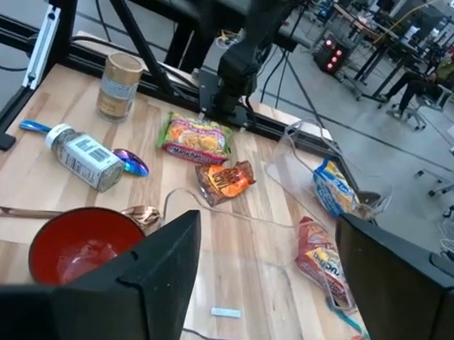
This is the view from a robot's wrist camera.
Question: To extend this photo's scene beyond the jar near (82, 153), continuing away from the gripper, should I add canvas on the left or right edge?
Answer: Left.

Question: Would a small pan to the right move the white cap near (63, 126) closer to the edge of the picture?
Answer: Yes.

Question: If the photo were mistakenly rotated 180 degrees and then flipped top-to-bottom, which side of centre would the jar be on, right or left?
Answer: Right.

